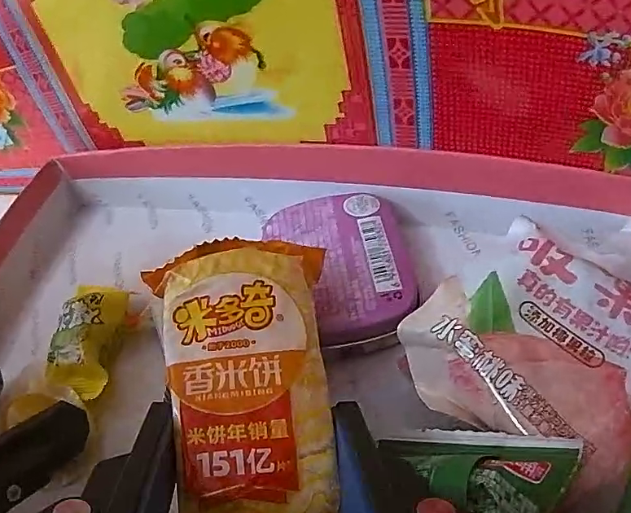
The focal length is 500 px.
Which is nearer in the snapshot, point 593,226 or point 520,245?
point 520,245

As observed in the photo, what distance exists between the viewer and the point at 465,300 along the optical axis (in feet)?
0.410

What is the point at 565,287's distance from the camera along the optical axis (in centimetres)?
12.4

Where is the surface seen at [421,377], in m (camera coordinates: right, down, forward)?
(0.028, 0.031, 0.126)

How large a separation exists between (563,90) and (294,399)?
0.117 meters

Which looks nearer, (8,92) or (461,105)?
(461,105)

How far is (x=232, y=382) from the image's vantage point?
0.353 ft

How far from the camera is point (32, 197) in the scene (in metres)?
0.199

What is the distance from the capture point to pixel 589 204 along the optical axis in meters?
0.156

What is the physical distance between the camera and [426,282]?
0.549 feet

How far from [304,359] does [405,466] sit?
0.036 m

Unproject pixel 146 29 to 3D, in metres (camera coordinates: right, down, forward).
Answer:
(-0.056, -0.080, 0.154)

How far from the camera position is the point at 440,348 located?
0.124 m

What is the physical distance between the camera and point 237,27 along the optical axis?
0.483ft

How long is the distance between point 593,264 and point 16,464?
0.556ft

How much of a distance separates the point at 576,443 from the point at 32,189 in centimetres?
22.5

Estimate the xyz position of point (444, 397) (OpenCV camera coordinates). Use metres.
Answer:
(0.033, 0.035, 0.118)

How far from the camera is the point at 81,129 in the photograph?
202mm

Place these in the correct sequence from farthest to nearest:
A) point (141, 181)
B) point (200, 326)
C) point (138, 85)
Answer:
point (141, 181), point (138, 85), point (200, 326)

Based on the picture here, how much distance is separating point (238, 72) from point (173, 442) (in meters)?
0.121

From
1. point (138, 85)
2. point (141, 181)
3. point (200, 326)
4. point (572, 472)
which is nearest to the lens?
point (572, 472)

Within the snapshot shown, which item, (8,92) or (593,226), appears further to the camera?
(8,92)

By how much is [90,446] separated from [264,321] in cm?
8.3
